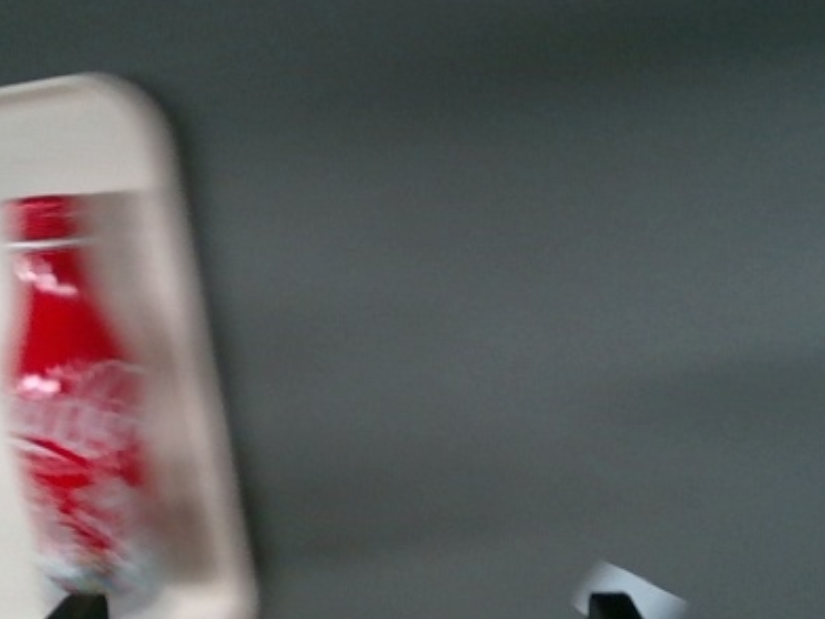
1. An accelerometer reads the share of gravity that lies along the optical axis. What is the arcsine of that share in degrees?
79
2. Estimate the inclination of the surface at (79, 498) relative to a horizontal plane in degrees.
13
